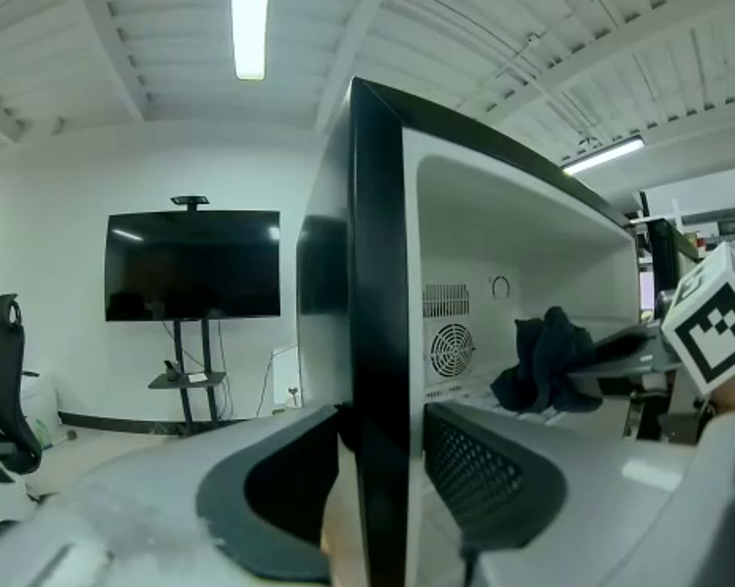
For this image, determine the depth of pixel (387, 255). Roughly is fine.
87 mm
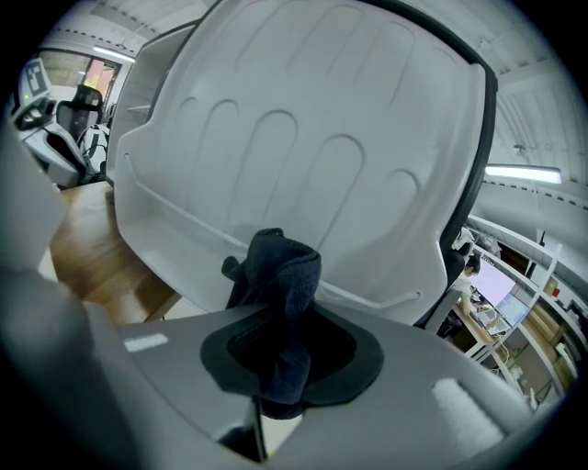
For this image, determine the depth of pixel (424, 216). Roughly is fine.
87 mm
